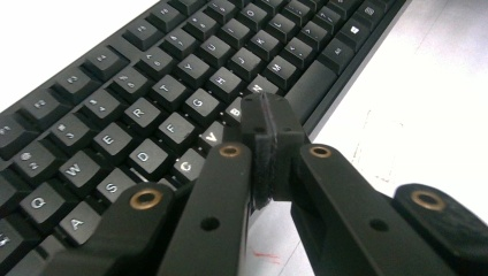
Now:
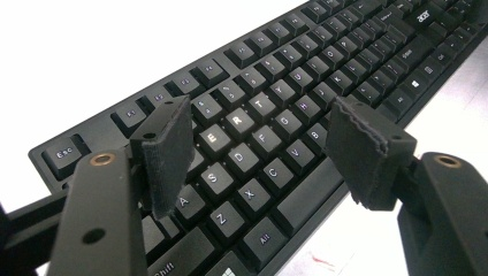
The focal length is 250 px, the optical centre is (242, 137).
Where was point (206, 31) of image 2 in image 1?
[109, 15]
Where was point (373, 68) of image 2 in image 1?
[303, 20]
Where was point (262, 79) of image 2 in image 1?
[169, 59]
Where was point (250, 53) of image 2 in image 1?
[152, 30]
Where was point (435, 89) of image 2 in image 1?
[380, 32]
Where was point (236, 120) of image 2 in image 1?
[137, 112]
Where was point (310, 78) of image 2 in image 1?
[227, 46]
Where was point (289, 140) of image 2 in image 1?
[205, 124]
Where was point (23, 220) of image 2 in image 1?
on the gripper
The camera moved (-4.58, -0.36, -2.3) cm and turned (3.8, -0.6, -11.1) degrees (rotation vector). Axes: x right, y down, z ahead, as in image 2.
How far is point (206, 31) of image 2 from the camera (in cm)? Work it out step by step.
In image 1: (109, 15)
Lens distortion: small
With the camera's turn undone = (109, 15) rotated by (-3.8, 0.6, 11.1) degrees = (140, 13)
Shift in x = 140 - 206 = -66 px
Pixels from centre = 140 - 242 = -102 px
Depth = (focal length × move right - pixels from centre × move ahead) / shift = (250 × (-4.58) - (-102) × (-2.3)) / (-66) = (-1145 - 234.6) / (-66) = -1379.6 / (-66) = 20.9 cm
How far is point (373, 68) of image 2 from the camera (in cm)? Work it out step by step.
In image 1: (303, 20)
Lens distortion: small
With the camera's turn undone = (303, 20) rotated by (-3.8, 0.6, 11.1) degrees = (323, 53)
Shift in x = 323 - 373 = -50 px
Pixels from centre = 323 - 242 = 81 px
Depth = (focal length × move right - pixels from centre × move ahead) / shift = (250 × (-4.58) - 81 × (-2.3)) / (-50) = (-1145 - (-186.3)) / (-50) = -958.7 / (-50) = 19.2 cm
